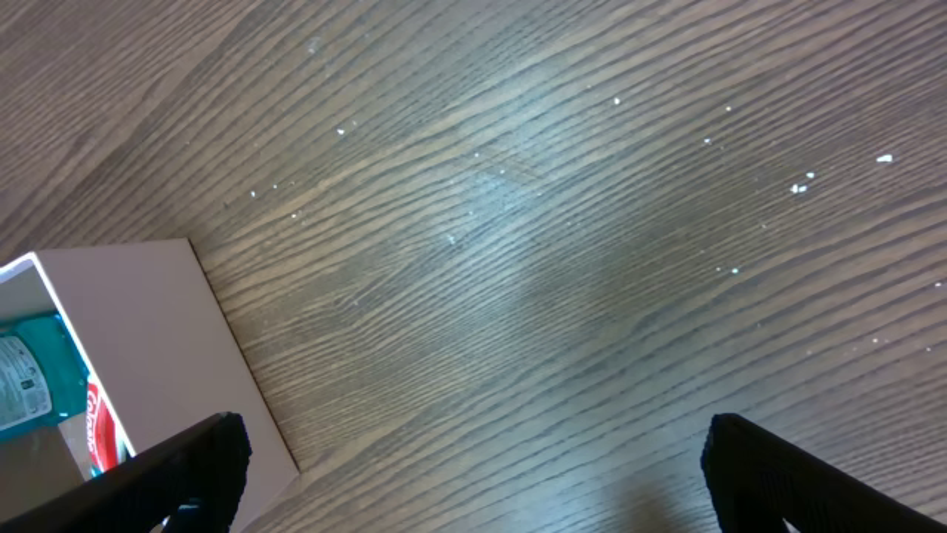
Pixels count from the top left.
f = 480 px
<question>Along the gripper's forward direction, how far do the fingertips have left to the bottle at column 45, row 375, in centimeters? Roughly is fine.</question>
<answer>19 cm</answer>
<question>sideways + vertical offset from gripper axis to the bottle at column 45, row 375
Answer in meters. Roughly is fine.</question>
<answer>0.29 m left, then 0.13 m down</answer>
